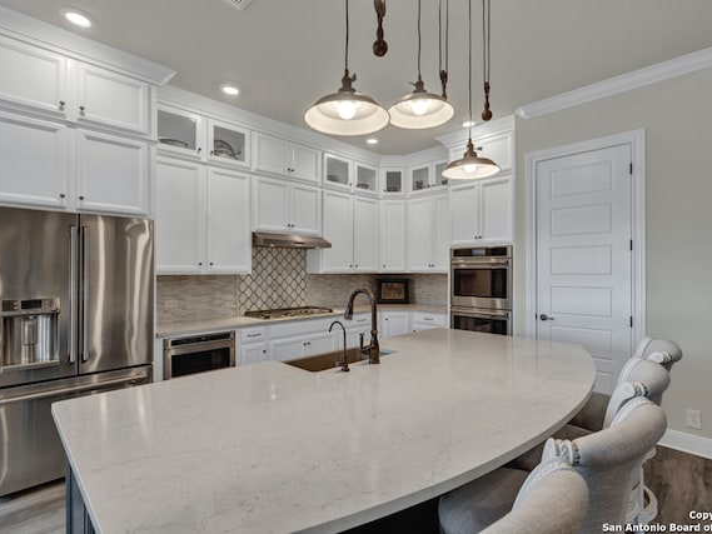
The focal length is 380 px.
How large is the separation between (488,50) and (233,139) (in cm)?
232

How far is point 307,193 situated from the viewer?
4.11 m

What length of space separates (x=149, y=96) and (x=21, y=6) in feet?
2.46

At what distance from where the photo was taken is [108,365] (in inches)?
100

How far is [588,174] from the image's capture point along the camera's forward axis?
3.13 m

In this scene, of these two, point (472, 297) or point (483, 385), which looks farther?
point (472, 297)

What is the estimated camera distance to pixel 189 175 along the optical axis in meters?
3.27

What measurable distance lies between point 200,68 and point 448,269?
298 cm

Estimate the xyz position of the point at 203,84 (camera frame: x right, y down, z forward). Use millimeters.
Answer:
(-1211, -1457, 3087)

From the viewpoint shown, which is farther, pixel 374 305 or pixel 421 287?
pixel 421 287

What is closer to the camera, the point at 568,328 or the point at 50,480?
the point at 50,480

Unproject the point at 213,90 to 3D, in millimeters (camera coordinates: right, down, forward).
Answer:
(-1171, -1457, 3193)

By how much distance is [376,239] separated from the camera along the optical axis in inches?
191

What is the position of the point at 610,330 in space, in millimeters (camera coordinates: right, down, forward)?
(2074, 521, 3009)

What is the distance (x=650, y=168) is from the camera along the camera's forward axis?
111 inches

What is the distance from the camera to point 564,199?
3.26 m

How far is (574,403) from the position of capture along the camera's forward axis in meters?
1.30

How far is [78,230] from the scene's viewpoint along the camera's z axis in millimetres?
2430

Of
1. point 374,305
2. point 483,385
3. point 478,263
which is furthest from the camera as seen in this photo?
point 478,263

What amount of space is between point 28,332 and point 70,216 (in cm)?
71

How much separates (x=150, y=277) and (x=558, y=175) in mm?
3412

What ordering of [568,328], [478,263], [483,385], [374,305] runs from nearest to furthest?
1. [483,385]
2. [374,305]
3. [568,328]
4. [478,263]

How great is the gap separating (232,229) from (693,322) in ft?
12.3
